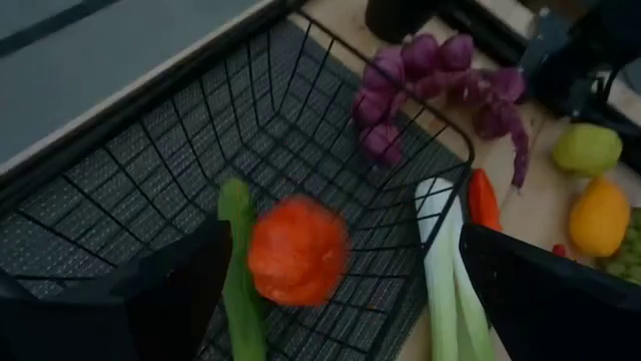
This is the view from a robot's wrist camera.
The spot at pixel (389, 24) — depth?
=> 460 mm
Report the depth value at the green cucumber seen at (238, 271).
=> 280 mm
So how far away from us is the round red-orange fruit seen at (298, 252) in this picture?
=> 209 mm
How much extra distance from the camera does the spot at pixel (38, 229) have compared with the spot at pixel (136, 273)?
=> 214 mm
Compared with the spot at pixel (187, 244), is the spot at pixel (181, 171) closer to the camera? True or false?
=> false
Report the depth value at the spot at pixel (520, 47).
=> 544 mm
How far off is the spot at pixel (474, 248) from whoever took this picture?
=> 101 mm
